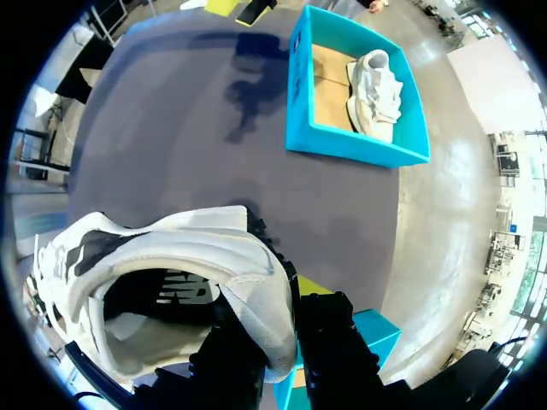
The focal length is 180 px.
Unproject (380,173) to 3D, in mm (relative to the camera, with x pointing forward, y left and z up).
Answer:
(420, -250, 95)

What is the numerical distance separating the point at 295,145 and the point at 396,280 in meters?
1.818

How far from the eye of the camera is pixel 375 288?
445 mm

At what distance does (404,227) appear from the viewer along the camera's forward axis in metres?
1.460

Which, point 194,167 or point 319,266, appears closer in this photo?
point 194,167

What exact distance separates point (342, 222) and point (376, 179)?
0.150 meters

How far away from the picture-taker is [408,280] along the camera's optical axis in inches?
60.71

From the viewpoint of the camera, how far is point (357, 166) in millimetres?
401

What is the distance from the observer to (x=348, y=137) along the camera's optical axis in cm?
25.0

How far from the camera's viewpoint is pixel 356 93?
1.131ft

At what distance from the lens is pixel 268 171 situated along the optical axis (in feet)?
1.156

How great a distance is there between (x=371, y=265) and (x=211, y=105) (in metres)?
0.552

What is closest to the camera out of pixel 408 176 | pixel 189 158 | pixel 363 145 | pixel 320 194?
pixel 363 145

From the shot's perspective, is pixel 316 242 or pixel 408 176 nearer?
pixel 316 242

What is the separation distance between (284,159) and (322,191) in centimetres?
10.8

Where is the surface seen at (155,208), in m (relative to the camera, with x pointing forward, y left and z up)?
(0.301, 0.269, 0.002)

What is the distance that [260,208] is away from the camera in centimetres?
35.3

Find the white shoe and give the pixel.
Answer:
(172, 257)
